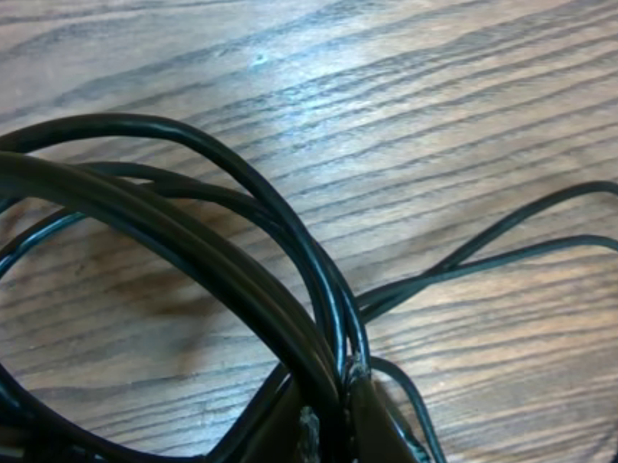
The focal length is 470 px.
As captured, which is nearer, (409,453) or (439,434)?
(409,453)

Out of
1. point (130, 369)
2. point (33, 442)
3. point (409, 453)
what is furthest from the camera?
point (130, 369)

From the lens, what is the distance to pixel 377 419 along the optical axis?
7.0 cm

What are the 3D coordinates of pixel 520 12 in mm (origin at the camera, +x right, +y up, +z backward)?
(87, 90, -186)

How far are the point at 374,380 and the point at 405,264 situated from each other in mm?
52

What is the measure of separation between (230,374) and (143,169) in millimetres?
87

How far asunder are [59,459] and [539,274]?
0.634 ft

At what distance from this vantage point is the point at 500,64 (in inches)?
7.42

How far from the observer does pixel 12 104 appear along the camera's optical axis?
165 millimetres

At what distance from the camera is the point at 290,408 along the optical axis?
0.07 m

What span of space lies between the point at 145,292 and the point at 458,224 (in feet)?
0.42

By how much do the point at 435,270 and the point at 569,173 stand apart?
7.6 centimetres

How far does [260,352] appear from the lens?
0.19 meters

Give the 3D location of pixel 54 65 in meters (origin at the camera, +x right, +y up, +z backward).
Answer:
(-0.087, 0.057, -0.165)

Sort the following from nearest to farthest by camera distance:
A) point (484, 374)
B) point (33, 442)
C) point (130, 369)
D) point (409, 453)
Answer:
point (409, 453) → point (33, 442) → point (130, 369) → point (484, 374)

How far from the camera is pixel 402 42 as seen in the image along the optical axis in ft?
0.59

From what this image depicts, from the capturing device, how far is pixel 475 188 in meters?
0.20

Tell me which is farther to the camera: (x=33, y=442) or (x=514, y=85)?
(x=514, y=85)

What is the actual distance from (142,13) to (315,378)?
0.14 m

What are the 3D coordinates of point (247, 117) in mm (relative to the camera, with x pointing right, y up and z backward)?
(-23, 43, -177)

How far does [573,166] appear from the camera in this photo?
20.1 centimetres

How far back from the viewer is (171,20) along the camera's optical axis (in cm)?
16.8
